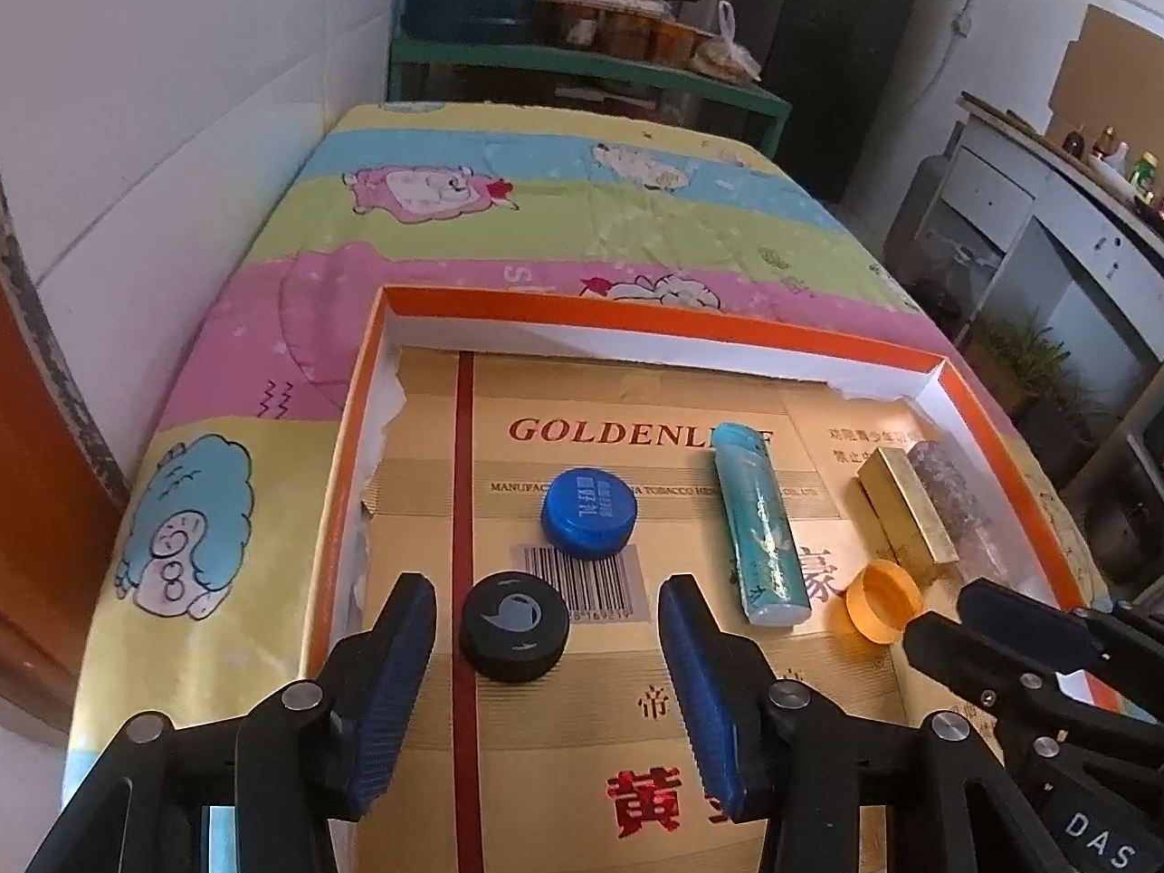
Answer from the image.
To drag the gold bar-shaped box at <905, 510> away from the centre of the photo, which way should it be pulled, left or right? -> right
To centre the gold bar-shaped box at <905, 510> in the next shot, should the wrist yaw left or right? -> right
